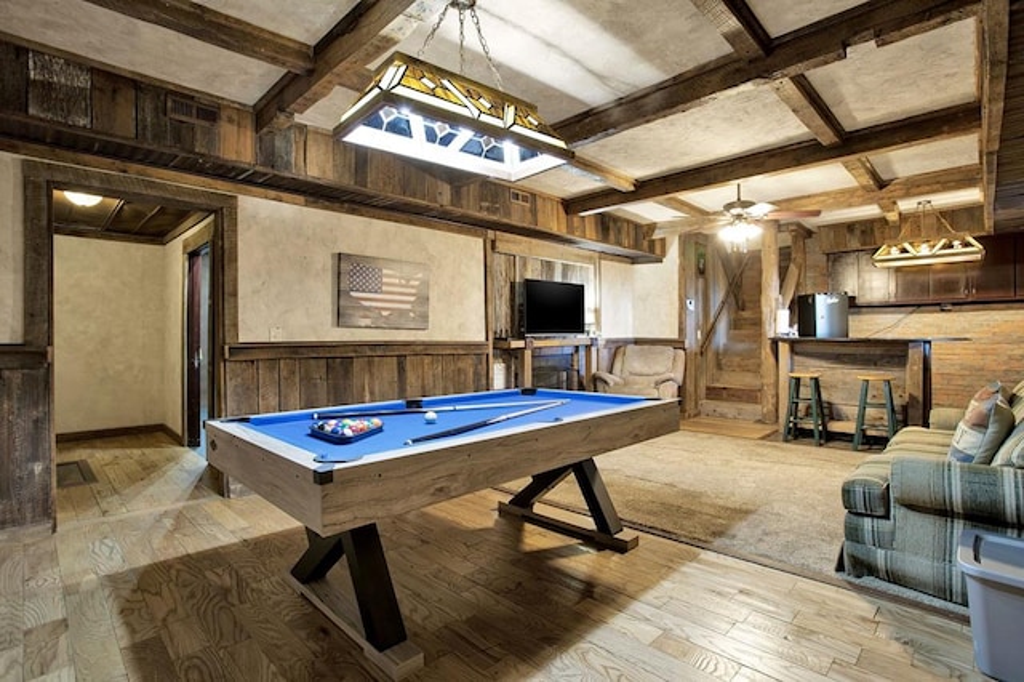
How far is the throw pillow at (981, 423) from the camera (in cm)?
238.3
